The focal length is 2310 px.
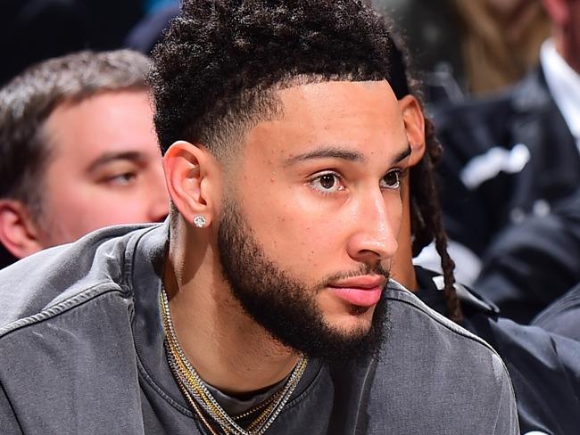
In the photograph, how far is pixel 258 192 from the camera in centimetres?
315

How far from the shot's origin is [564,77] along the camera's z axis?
6.50m

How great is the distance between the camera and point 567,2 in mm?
6559

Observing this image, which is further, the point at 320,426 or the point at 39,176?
the point at 39,176

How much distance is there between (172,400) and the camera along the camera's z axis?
3344 mm

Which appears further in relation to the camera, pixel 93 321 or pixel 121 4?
pixel 121 4

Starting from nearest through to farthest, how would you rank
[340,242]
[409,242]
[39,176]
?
1. [340,242]
2. [409,242]
3. [39,176]

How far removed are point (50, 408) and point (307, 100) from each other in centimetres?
54

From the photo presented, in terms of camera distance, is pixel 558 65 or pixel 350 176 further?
pixel 558 65

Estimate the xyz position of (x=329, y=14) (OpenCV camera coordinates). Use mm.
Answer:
(55, -281, 3202)

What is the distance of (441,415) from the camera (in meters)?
3.36

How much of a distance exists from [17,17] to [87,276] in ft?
11.3

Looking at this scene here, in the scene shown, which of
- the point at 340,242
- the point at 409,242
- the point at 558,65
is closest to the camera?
the point at 340,242

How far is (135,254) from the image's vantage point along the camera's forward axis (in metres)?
3.50

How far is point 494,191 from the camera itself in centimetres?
632

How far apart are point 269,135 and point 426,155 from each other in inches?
37.4

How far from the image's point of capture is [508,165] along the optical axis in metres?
6.34

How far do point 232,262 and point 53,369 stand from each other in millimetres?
306

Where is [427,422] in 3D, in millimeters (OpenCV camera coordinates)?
(200, 299, 3359)

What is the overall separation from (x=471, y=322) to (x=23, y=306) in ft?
3.31

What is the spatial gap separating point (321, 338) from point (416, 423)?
11.3 inches

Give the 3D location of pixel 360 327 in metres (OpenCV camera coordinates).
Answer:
(0.10, 0.15, 3.16)

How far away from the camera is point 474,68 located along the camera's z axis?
7.89 m
